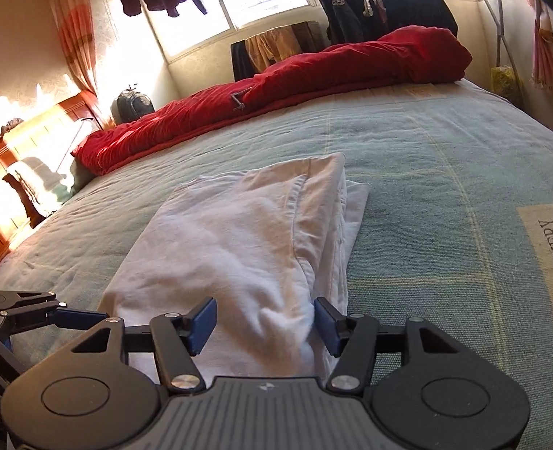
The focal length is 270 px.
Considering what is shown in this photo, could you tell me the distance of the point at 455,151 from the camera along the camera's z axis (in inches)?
11.20

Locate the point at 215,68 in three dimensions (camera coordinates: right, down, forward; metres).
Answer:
(-0.568, -1.514, 2.258)

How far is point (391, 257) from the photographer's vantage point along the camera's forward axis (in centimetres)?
19.1

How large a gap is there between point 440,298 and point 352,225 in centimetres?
9.7

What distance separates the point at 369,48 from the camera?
638mm

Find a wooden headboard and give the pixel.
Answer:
(32,151)

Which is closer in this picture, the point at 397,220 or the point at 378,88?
the point at 397,220

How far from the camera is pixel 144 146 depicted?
0.993 metres

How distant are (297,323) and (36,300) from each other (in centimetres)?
22.7

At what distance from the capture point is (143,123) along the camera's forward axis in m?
1.144

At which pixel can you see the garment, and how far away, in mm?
[240,238], 223 mm

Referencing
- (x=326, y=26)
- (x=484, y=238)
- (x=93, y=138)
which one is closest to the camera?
(x=484, y=238)

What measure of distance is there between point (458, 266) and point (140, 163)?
38.95 inches

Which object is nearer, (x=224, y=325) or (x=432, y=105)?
(x=224, y=325)

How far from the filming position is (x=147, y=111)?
1.847 metres

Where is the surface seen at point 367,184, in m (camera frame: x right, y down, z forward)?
(0.092, -0.042, 0.263)

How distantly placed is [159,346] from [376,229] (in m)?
0.195

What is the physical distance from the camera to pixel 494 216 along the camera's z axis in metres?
0.182

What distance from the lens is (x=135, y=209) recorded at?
1.500ft
